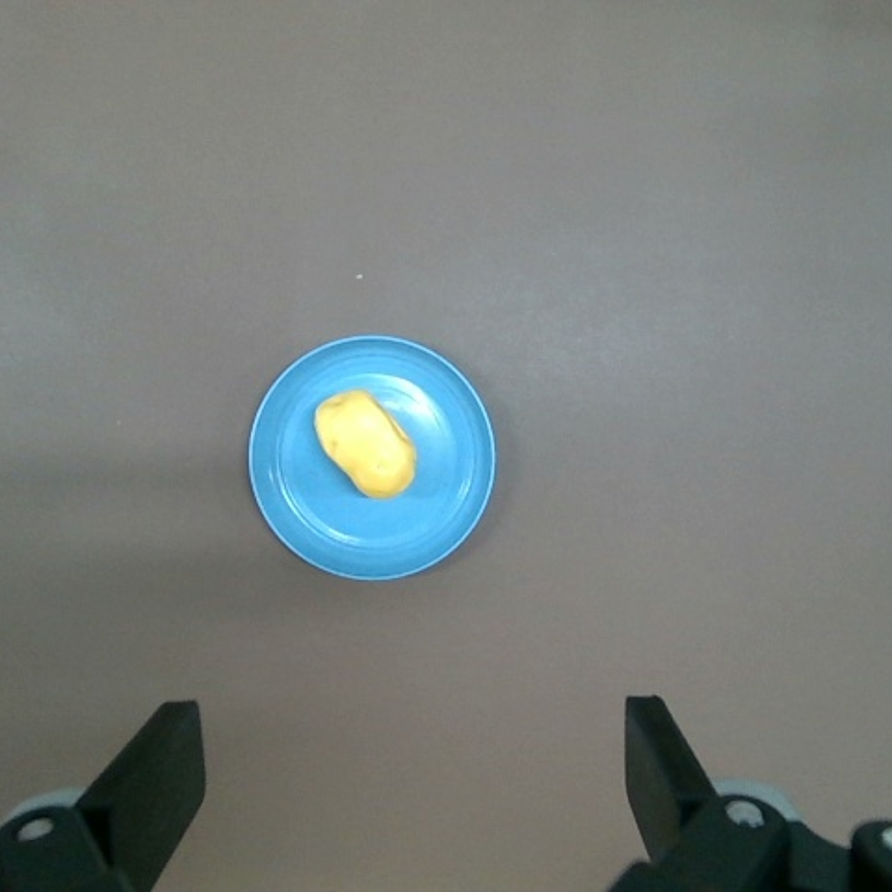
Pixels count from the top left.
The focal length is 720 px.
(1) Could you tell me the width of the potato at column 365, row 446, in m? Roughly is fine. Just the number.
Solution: 0.06
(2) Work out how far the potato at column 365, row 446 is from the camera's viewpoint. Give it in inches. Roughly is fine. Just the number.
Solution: 21
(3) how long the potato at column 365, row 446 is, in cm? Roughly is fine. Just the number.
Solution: 9
